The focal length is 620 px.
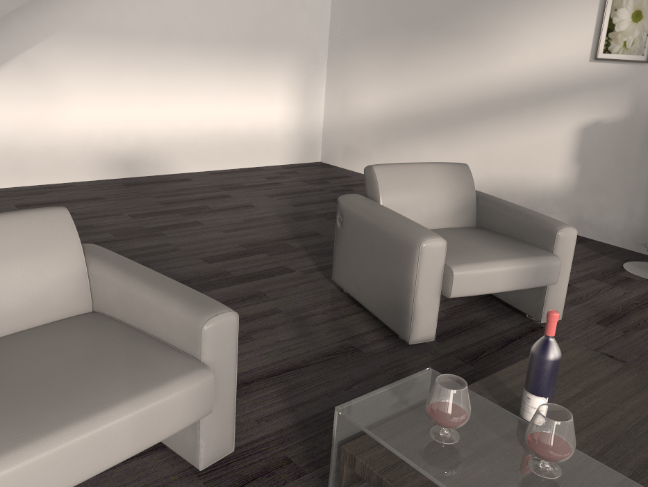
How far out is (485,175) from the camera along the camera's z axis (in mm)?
5487

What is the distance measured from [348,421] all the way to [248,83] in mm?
5093

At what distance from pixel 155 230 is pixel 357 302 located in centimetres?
170

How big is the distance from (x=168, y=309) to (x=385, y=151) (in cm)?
480

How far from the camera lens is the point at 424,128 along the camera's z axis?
595 centimetres

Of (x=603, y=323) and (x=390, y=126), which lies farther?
(x=390, y=126)

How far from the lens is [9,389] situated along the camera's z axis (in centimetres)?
158

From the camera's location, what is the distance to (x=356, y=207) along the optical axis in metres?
3.18

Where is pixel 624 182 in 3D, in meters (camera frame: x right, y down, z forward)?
(2.23, -0.45, 4.57)

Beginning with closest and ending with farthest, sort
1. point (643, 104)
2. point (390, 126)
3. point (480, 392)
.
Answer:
point (480, 392), point (643, 104), point (390, 126)

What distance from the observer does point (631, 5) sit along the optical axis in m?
4.31

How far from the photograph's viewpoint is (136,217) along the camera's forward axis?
4.54 metres

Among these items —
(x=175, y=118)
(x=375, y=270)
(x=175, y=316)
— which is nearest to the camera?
(x=175, y=316)

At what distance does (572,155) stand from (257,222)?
2529 mm

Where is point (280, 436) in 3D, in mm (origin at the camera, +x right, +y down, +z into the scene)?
(-149, 665, 2159)

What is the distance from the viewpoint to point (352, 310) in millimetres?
3212

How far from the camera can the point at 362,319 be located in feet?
10.2

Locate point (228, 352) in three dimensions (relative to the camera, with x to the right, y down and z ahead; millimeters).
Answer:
(-287, 325, 1857)

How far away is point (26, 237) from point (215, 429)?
86 cm

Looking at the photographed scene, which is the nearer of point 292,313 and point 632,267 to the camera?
point 292,313

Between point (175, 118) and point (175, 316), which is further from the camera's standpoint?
point (175, 118)

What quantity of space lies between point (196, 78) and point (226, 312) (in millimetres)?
4552

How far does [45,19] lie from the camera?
193 inches
